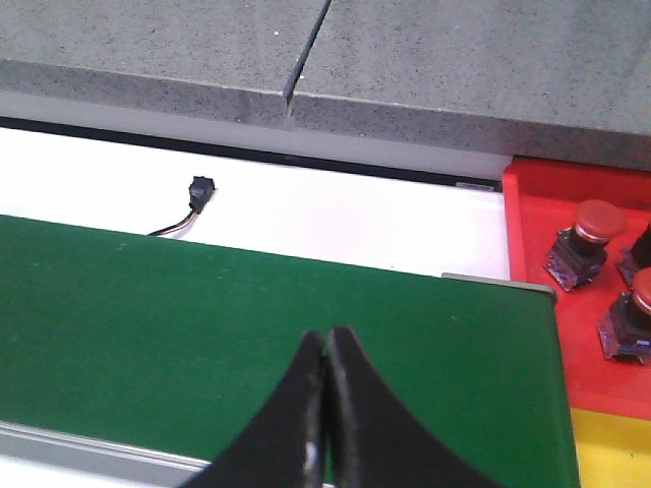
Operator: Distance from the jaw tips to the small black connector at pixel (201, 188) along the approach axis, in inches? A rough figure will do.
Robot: 15 inches
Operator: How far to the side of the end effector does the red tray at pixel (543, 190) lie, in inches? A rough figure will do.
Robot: right by 8 inches
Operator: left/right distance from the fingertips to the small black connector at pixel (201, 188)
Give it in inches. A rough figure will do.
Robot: left by 5 inches
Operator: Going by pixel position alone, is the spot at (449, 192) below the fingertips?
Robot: no
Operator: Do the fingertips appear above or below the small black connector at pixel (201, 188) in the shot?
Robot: below
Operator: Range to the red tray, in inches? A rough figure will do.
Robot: 20 inches
